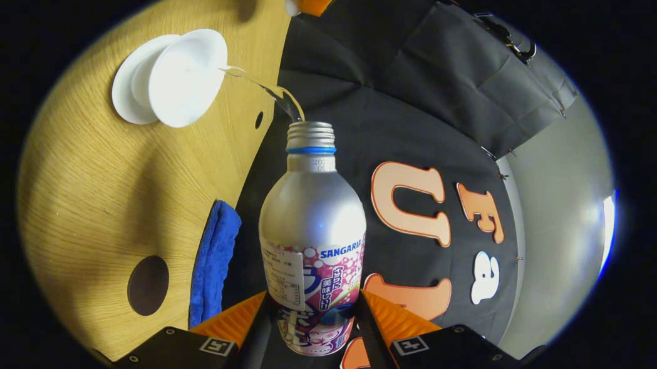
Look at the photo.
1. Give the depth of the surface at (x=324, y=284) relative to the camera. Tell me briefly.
Around 8.5 centimetres.
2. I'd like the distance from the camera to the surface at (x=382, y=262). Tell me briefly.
Its depth is about 45.8 centimetres.
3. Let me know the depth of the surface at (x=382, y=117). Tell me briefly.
Its depth is about 65.7 centimetres.
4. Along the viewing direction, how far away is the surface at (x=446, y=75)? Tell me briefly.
About 55.1 centimetres.
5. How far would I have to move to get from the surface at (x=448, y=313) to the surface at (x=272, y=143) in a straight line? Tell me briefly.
Close to 82.2 centimetres.
